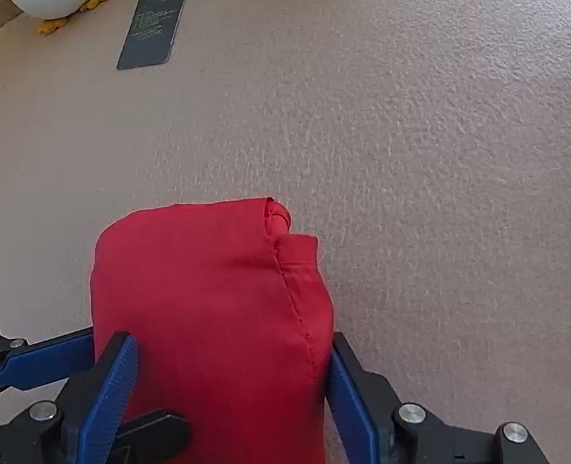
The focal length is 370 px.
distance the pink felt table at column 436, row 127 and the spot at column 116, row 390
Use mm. 167
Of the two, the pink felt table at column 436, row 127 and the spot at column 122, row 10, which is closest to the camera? pink felt table at column 436, row 127
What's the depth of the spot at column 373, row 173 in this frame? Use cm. 16.7
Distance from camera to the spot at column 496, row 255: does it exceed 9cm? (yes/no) yes
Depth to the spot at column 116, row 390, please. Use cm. 8.5
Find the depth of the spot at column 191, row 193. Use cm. 19.3
